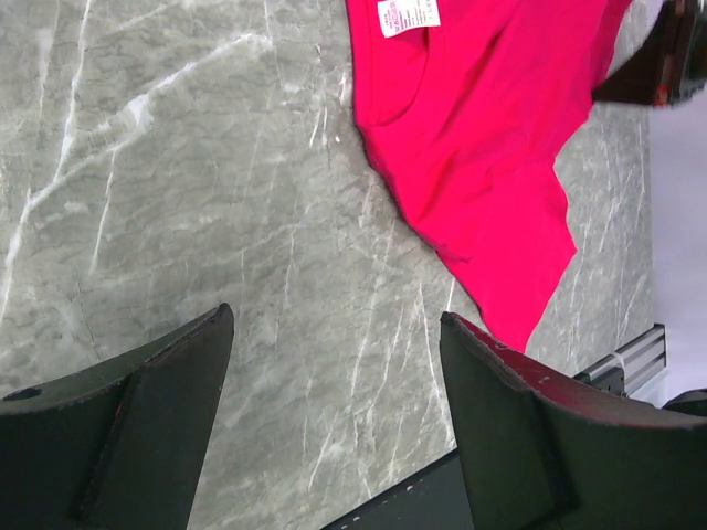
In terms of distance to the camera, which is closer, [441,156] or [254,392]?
[254,392]

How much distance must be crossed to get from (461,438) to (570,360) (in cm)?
43.9

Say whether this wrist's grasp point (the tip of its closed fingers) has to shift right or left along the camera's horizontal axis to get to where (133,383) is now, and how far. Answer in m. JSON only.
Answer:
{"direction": "left", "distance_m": 0.037}

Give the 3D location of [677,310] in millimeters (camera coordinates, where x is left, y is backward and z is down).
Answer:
(-515, -676, 68)

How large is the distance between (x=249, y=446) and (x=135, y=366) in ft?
0.592

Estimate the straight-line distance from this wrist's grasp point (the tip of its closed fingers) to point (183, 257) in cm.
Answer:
11.4

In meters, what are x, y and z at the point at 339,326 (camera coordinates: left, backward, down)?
(0.008, -0.289, 0.039)

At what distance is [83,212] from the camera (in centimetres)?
19.7

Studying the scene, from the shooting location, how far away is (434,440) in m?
0.352

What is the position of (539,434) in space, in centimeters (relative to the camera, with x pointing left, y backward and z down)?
(-3.1, -7.1, 2.7)

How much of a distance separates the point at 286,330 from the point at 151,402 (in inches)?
6.84

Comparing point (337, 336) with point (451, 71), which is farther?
point (451, 71)

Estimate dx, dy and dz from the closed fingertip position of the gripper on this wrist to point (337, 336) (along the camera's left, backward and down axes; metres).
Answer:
(0.004, -0.139, 0.028)

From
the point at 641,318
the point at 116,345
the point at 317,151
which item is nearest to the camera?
the point at 116,345

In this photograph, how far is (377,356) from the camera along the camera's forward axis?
1.019 ft

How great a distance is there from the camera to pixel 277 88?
0.842 feet

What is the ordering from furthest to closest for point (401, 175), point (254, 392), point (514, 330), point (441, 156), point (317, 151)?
1. point (514, 330)
2. point (441, 156)
3. point (401, 175)
4. point (317, 151)
5. point (254, 392)

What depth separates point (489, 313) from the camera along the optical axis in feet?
1.281

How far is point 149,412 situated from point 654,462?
0.088 metres

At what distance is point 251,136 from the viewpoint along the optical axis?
0.247 m

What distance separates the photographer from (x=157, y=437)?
94 millimetres

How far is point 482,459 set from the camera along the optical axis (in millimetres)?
101

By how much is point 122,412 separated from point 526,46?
45.7cm

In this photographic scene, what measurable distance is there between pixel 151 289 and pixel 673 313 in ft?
2.534

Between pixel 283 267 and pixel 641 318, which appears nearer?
pixel 283 267

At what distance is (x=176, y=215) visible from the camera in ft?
0.731

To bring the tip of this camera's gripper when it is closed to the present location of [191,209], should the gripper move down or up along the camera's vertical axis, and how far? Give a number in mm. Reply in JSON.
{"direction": "up", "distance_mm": 49}
